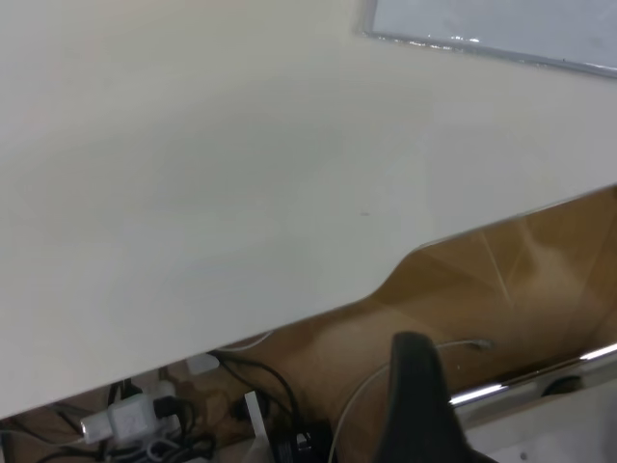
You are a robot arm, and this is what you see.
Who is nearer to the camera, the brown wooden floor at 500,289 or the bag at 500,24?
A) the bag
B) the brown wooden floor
A)
